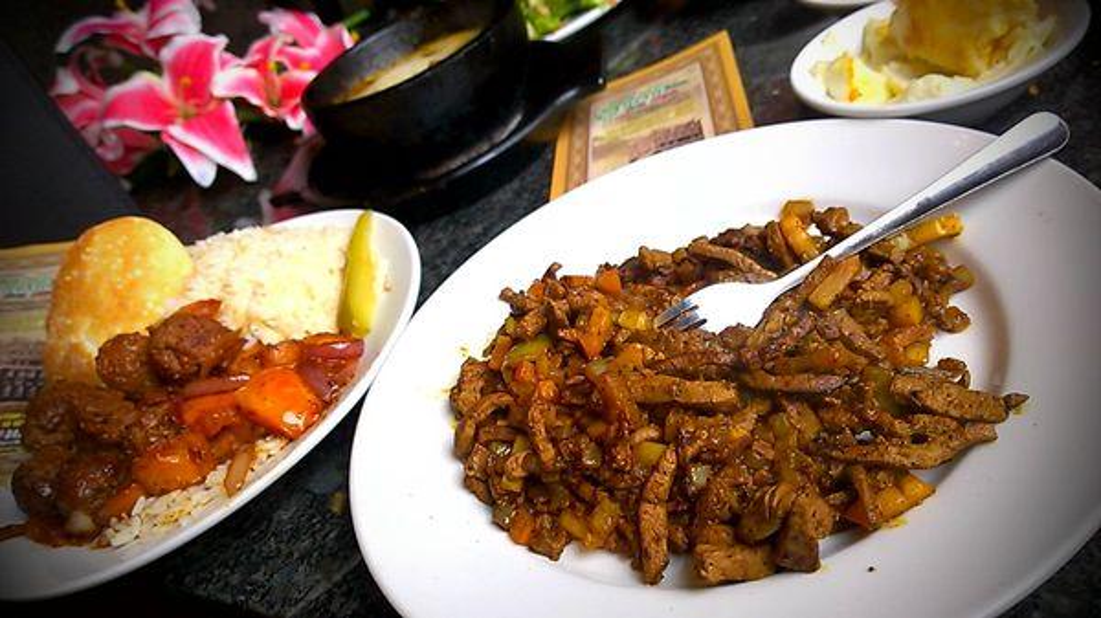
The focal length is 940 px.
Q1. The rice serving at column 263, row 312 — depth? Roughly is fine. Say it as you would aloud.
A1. forty-three centimetres

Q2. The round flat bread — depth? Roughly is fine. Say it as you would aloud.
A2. forty-three centimetres

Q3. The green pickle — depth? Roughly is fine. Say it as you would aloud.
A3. forty-two centimetres

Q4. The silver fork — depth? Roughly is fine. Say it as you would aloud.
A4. thirty-two centimetres

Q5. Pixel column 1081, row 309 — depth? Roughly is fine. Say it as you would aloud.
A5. twenty-seven centimetres

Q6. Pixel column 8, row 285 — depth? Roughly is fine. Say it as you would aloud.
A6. forty-seven centimetres

